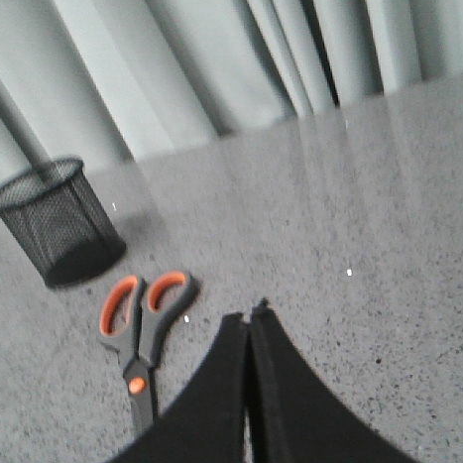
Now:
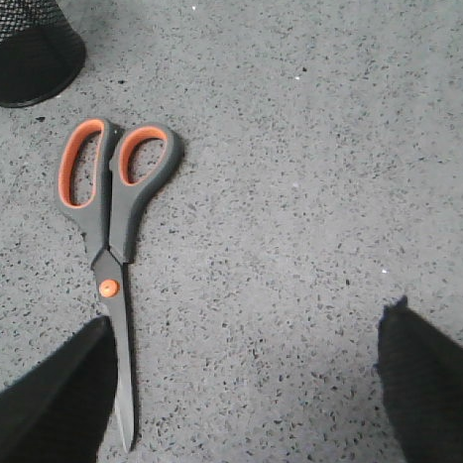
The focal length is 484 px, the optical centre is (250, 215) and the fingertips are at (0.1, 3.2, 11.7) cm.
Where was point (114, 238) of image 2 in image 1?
[142, 349]
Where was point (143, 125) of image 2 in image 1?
[167, 273]
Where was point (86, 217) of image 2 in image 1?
[120, 339]
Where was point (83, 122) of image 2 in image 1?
[121, 280]
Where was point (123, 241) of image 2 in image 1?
[150, 349]
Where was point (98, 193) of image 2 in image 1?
[130, 322]
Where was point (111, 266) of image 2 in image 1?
[140, 370]
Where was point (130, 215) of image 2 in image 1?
[155, 332]
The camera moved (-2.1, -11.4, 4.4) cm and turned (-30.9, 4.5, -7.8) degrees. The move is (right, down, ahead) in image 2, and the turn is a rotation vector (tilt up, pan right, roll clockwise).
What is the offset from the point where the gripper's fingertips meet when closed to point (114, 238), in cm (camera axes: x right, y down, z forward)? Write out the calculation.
Same point in image 1: (142, 349)
Lens distortion: small
Without the rotation = (142, 349) rotated by (30.9, -4.5, 7.8) degrees = (100, 63)
Parallax in y = 63 − 238 = -175 px
Pixels from centre = 63 − 215 = -152 px
Depth = (focal length × move down − pixels from centre × move ahead) / parallax = (484 × (-11.4) − (-152) × 4.4) / (-175) = (-5517.6 − (-668.8)) / (-175) = -4848.8 / (-175) = 27.7 cm
Right of the camera = (x − centre x) × depth / focal length = (114 − 250) × 27.7 / 484 = -7.8 cm
Down from the camera = (y − centre y) × depth / focal length = (238 − 215) × 27.7 / 484 = 1.3 cm
Offset = (right, down, depth) − fingertips = (-7.8, 1.3, 27.7) − (0.1, 3.2, 11.7) = (-7.9, -1.9, 16.0) cm
Would the fingertips close on that exact spot? no
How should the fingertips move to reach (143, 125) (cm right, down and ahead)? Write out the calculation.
Same point in image 1: (167, 273)
Lens distortion: small
Without the rotation = (167, 273) rotated by (30.9, -4.5, 7.8) degrees = (128, -19)
Parallax in y = -19 − 125 = -144 px
Pixels from centre = -19 − 215 = -234 px
Depth = (focal length × move down − pixels from centre × move ahead) / parallax = (484 × (-11.4) − (-234) × 4.4) / (-144) = (-5517.6 − (-1029.6)) / (-144) = -4488 / (-144) = 31.2 cm
Right of the camera = (x − centre x) × depth / focal length = (143 − 250) × 31.2 / 484 = -6.9 cm
Down from the camera = (y − centre y) × depth / focal length = (125 − 215) × 31.2 / 484 = -5.8 cm
Offset = (right, down, depth) − fingertips = (-6.9, -5.8, 31.2) − (0.1, 3.2, 11.7) = (-7.0, -9.0, 19.5) cm
Would the fingertips close on that exact spot? no
